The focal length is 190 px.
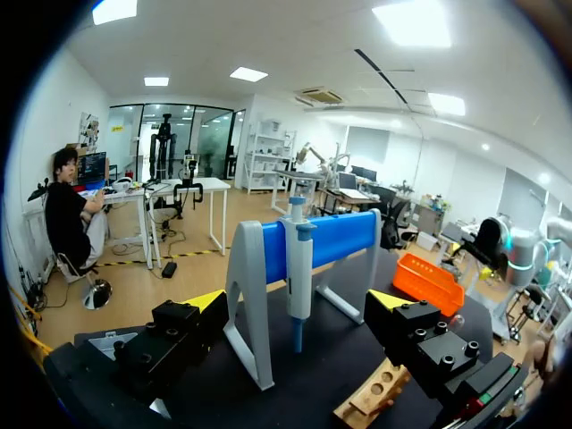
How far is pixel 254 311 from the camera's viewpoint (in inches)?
7.65

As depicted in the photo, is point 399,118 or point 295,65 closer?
point 295,65

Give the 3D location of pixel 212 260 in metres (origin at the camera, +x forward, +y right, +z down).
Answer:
(1.763, -0.839, 0.370)

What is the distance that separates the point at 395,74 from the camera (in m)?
1.743

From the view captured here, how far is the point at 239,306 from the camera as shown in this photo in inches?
16.13

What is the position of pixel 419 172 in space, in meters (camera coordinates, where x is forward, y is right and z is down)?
(4.208, 3.344, -1.374)

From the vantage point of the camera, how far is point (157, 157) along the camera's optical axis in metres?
2.138

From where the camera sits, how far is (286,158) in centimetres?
482.3

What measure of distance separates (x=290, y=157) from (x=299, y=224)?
199.26 inches

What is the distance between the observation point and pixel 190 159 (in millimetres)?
1288

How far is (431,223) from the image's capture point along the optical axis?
3.103 m

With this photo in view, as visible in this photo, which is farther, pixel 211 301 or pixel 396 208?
pixel 396 208

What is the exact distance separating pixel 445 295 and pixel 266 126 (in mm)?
4775

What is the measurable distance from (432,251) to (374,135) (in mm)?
3852

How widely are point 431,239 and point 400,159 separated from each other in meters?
2.670

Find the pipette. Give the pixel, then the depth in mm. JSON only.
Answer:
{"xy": [298, 268], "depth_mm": 202}

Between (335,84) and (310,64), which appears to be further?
(335,84)

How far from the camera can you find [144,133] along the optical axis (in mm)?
3440
